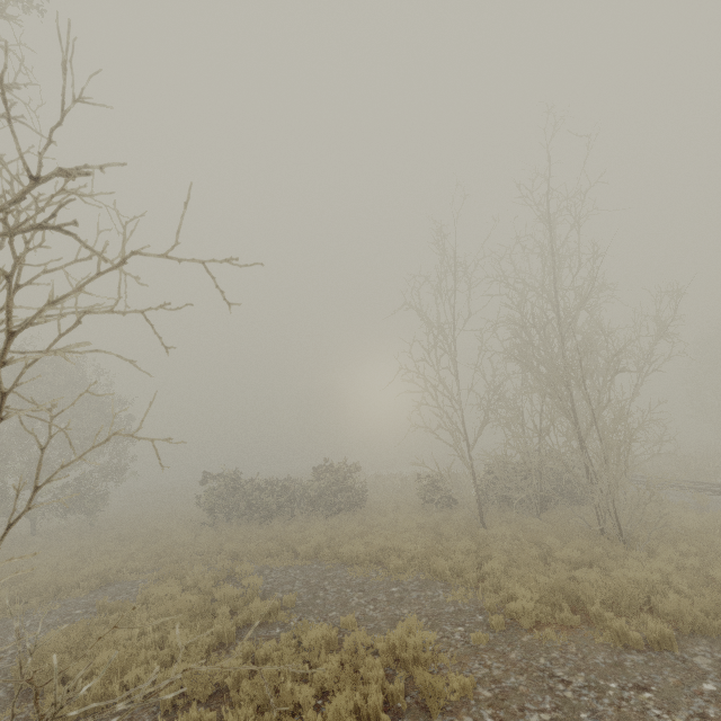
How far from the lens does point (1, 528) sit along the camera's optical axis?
27.5 m

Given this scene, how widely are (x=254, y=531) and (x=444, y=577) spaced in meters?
12.0

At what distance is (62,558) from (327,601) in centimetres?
1471

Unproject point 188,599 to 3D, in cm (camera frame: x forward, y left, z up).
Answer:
(1021, 487, -678)

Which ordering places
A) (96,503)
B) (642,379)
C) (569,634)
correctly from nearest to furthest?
(569,634) < (642,379) < (96,503)

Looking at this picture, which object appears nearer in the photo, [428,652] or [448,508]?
[428,652]

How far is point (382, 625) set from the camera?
28.8 feet

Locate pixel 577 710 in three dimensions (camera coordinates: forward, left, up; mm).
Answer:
(5617, -3379, -5450)

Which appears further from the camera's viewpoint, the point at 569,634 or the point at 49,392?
the point at 49,392

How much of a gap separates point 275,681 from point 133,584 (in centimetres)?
1048

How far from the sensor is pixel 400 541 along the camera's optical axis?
14.6 meters

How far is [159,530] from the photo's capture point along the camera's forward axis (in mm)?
20969

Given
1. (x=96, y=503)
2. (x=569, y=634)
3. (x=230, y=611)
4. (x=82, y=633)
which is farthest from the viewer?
(x=96, y=503)

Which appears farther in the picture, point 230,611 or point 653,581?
point 230,611

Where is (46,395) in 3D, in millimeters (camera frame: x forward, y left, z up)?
(22188, 19310, -2184)

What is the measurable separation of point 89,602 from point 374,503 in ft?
56.6

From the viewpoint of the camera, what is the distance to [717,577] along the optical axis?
8.77 m

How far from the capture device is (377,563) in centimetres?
1346

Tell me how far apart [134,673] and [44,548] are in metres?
19.0

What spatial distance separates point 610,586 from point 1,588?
20.4 m

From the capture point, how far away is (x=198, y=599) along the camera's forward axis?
32.5 feet

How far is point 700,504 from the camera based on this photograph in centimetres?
1587
